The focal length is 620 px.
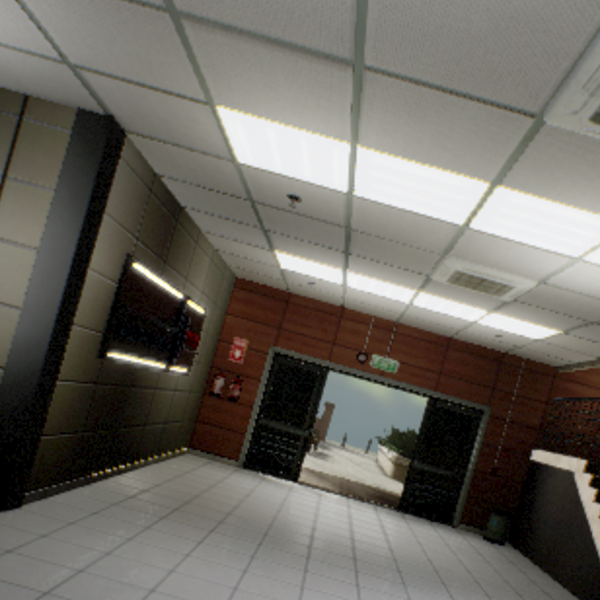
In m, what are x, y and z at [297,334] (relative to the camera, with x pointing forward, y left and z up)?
(11.33, 0.03, -0.69)

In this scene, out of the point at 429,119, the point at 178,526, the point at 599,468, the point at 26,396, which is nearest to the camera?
the point at 429,119

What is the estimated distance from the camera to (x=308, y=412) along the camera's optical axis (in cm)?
1130

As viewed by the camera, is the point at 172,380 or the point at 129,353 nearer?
the point at 129,353

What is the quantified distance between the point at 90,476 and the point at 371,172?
439cm

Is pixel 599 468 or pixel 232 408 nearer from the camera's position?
pixel 599 468

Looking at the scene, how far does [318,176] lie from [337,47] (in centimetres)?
189

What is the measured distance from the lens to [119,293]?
20.7ft

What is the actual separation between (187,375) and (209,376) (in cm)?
170

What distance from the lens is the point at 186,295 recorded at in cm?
851

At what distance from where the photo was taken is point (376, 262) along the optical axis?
292 inches

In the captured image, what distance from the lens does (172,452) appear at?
32.7 feet

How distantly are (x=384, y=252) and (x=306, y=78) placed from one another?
130 inches

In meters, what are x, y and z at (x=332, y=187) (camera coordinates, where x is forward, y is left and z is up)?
(5.44, -0.29, 0.89)

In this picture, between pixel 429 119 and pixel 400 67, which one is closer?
pixel 400 67

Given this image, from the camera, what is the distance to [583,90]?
2974 millimetres

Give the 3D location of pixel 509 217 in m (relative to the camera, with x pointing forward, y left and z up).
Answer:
(4.84, -1.61, 0.60)

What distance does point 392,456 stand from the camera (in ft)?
76.4

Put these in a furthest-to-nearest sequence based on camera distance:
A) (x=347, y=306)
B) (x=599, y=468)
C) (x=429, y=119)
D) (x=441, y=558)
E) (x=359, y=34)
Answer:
(x=347, y=306), (x=599, y=468), (x=441, y=558), (x=429, y=119), (x=359, y=34)

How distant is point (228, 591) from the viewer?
4386mm

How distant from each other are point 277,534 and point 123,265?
10.6 ft

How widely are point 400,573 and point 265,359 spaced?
5638mm

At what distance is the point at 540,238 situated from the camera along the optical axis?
506cm
